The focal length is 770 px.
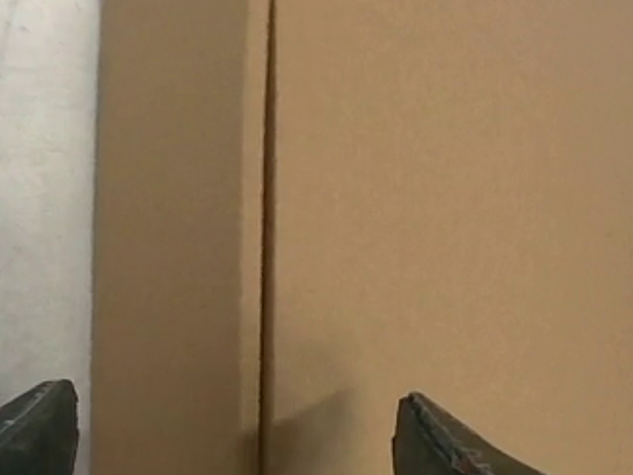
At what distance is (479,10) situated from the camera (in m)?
0.22

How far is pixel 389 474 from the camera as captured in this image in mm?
175

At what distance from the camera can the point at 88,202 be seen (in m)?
0.19

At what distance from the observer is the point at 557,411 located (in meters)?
0.23

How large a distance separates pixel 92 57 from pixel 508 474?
0.15m

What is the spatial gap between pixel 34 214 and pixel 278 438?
0.08 metres

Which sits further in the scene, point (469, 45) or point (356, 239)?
point (469, 45)

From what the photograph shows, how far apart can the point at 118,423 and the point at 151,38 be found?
9.0cm

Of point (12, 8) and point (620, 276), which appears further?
point (620, 276)

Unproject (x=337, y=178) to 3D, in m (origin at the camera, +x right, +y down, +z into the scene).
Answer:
(0.004, -0.012, 0.170)

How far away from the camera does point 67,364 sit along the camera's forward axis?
0.606 feet

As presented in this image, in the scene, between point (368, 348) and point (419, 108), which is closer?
point (368, 348)

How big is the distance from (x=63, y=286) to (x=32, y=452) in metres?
0.08

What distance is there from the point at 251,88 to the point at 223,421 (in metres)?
0.07

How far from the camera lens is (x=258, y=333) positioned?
15.2 cm

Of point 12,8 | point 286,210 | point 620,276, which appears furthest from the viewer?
point 620,276

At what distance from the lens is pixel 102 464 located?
0.594 feet

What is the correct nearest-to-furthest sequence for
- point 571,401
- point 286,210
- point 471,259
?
point 286,210, point 471,259, point 571,401

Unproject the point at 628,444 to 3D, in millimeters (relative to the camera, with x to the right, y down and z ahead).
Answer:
(106, 71, 264)

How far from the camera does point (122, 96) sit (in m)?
0.19

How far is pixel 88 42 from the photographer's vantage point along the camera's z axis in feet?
0.65

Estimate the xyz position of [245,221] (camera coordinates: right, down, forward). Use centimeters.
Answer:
(-1.4, -0.3, 15.2)

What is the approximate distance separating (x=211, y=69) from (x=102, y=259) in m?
0.06
